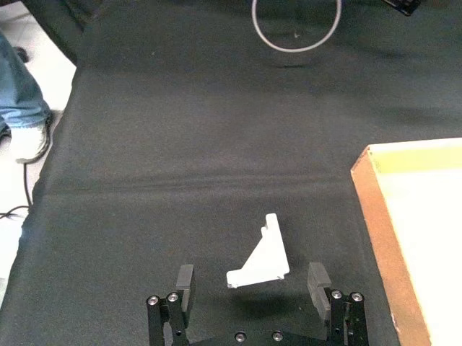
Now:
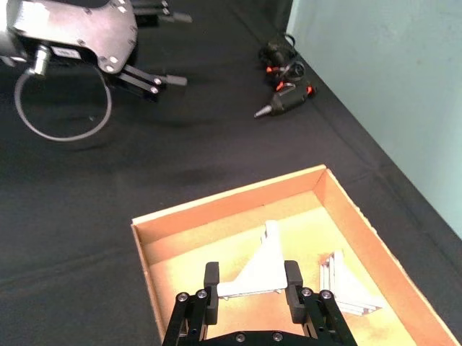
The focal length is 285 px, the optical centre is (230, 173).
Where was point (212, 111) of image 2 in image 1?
[430, 43]
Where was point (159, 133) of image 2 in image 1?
[368, 61]
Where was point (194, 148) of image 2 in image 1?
[408, 84]
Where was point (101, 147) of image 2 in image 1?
[307, 67]
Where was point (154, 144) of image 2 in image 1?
[362, 72]
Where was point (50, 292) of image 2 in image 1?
[267, 199]
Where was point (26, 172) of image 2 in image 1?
[238, 81]
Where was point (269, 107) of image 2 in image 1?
out of view
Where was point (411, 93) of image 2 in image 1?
out of view
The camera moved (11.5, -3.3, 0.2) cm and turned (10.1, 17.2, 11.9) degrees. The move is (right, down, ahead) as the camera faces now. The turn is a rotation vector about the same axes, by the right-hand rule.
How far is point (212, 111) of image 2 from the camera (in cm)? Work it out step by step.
Same point in image 1: (430, 43)
Lens distortion: small
With the camera's turn undone = (430, 43) rotated by (-10.1, -17.2, -11.9) degrees = (295, 89)
Disparity in x = 295 - 212 = 83 px
Pixels from centre = 295 - 230 = 65 px
Depth = (focal length * move right - pixels from centre * move ahead) / disparity = (285 * 11.5 - 65 * 0.2) / 83 = (3277.5 - 13) / 83 = 3264.5 / 83 = 39.3 cm
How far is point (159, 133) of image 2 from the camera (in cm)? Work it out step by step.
Same point in image 1: (368, 61)
Lens distortion: small
With the camera's turn undone = (368, 61) rotated by (-10.1, -17.2, -11.9) degrees = (252, 108)
Disparity in x = 252 - 159 = 93 px
Pixels from centre = 252 - 230 = 22 px
Depth = (focal length * move right - pixels from centre * move ahead) / disparity = (285 * 11.5 - 22 * 0.2) / 93 = (3277.5 - 4.4) / 93 = 3273.1 / 93 = 35.2 cm
